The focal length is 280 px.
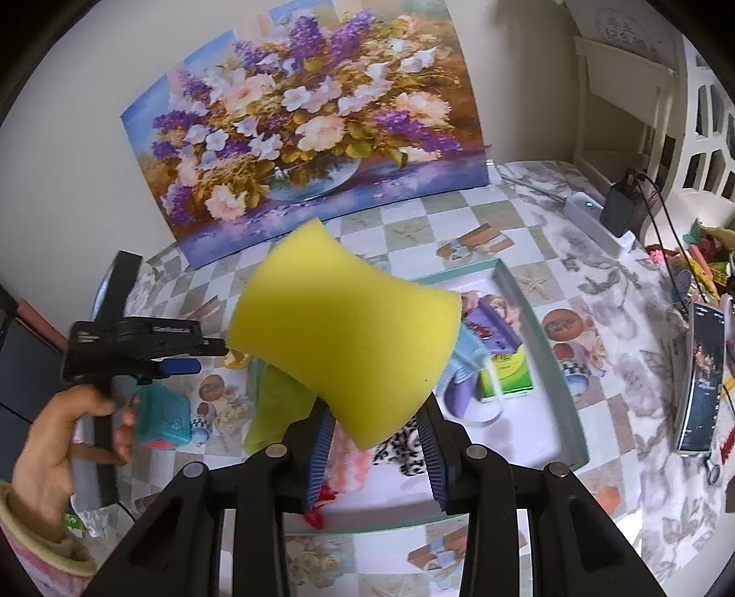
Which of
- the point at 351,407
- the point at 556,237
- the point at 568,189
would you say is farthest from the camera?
the point at 568,189

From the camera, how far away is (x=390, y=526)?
19.3 centimetres

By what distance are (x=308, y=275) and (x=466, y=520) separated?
0.761 feet

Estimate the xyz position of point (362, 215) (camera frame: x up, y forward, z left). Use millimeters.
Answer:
(173, 429, 16)

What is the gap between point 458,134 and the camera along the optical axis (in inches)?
13.49

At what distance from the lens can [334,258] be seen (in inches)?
4.58

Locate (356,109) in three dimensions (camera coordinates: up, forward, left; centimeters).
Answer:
(30.9, 32.3, 2.2)

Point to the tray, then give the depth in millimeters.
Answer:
[558, 381], 211 millimeters

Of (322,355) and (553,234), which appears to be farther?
(553,234)

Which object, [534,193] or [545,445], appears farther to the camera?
[534,193]

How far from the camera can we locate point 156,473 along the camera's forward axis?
28.3 cm

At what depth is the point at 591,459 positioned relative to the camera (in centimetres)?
18.0

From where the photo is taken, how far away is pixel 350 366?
0.105 meters

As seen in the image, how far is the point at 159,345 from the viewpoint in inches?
7.08

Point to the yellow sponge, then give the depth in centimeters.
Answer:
(342,331), 10.7 centimeters

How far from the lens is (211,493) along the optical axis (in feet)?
0.200

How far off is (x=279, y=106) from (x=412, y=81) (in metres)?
0.199

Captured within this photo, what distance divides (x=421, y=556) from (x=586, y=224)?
0.443m

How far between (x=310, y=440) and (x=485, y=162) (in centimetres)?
45.4
